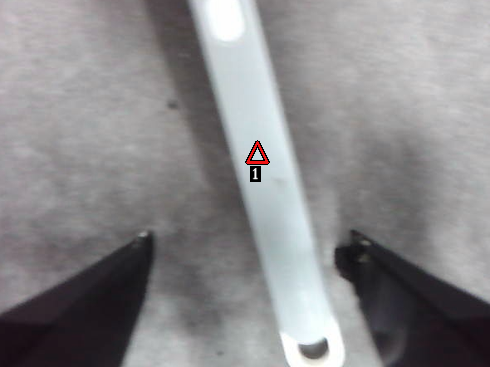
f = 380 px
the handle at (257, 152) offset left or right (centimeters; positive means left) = -0.2
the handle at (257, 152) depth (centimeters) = 12.4
